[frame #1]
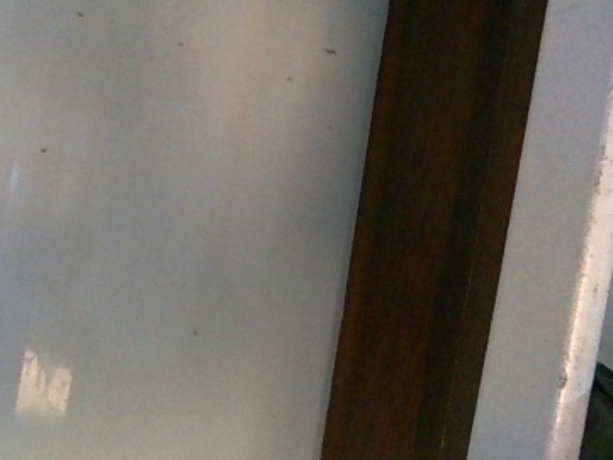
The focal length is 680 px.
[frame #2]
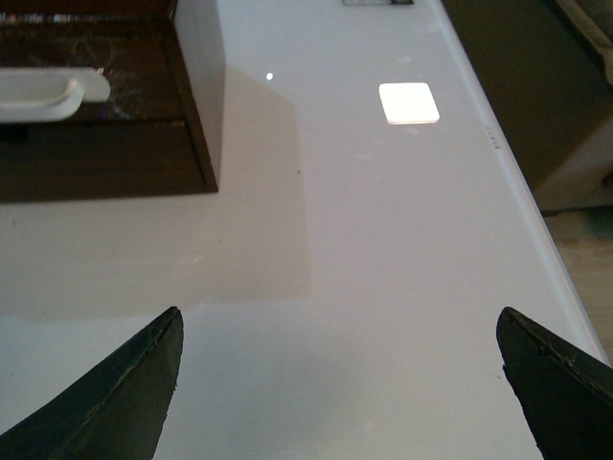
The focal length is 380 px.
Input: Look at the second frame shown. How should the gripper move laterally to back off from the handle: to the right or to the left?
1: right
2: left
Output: 1: right
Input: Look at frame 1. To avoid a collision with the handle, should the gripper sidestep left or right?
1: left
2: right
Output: 1: left
